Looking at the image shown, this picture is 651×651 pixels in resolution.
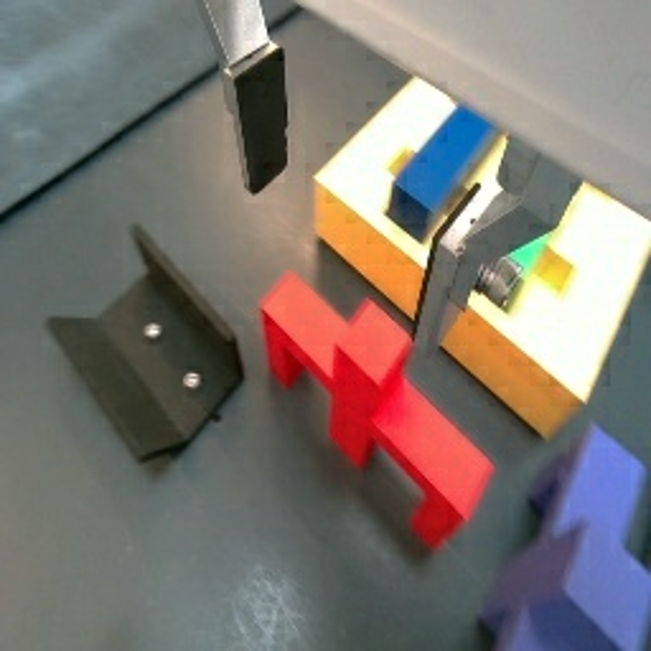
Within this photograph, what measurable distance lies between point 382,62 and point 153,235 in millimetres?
326

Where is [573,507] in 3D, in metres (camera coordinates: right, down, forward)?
(0.138, 0.074, 0.212)

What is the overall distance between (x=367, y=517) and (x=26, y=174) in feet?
1.317

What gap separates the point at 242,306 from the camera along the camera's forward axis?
0.343m

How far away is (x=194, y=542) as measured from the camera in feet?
0.867

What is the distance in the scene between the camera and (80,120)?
40.9 cm

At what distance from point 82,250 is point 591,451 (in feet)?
1.363

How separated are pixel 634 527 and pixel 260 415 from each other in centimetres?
26.9

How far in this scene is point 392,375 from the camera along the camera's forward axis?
0.716 ft

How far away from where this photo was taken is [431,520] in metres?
0.240

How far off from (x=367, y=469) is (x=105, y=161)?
1.174 ft

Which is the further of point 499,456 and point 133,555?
point 499,456

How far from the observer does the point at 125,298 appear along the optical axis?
0.337 m

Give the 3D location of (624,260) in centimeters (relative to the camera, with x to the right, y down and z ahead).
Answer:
(23.4, -3.7, 30.1)

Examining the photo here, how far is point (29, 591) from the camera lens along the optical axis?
0.251m

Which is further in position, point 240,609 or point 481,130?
point 481,130

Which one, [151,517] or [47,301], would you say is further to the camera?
[47,301]

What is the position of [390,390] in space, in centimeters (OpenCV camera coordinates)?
(4.2, 2.8, 23.0)

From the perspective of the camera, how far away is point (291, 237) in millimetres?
376

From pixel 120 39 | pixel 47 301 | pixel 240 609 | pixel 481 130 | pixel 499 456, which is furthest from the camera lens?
pixel 120 39

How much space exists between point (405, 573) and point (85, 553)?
0.212 meters

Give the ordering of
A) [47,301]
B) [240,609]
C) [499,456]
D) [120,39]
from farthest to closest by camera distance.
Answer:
[120,39] → [47,301] → [499,456] → [240,609]

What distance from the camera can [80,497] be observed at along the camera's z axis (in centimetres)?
27.5
